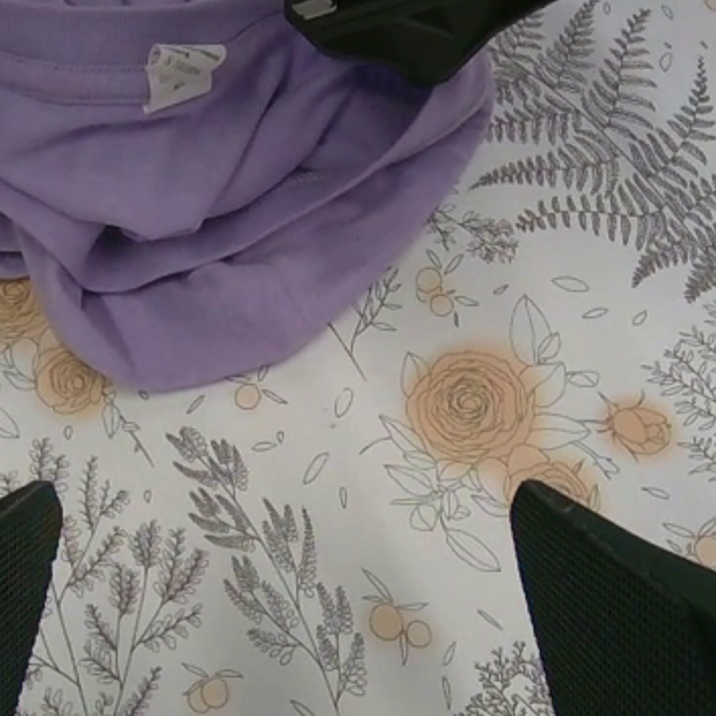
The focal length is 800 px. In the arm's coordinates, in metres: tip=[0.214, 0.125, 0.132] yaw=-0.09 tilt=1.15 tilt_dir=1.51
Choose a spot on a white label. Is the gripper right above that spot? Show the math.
White label: at (179, 69)
Spot straight below the gripper: (314, 556)
Gap right in the picture ≈ -0.035 m
Gap up in the picture ≈ 0.136 m
Picture right, in the arm's axes = (cos(yaw), sin(yaw)) = (cos(-0.09), sin(-0.09)) = (0.996, -0.090)
Picture up, in the arm's axes = (-sin(yaw), cos(yaw)) = (0.090, 0.996)
Move = gap right × picture right + gap up × picture up = -0.035 × (0.996, -0.090) + 0.136 × (0.090, 0.996) = (-0.023, 0.139) m
New position = tip + move = (0.214, 0.125) + (-0.023, 0.139) = (0.191, 0.264) m
Length of the move = √((-0.023)² + 0.139²) = 0.141 m
Lined up (within 0.02 m)? 0.141 ≥ 0.02, so no
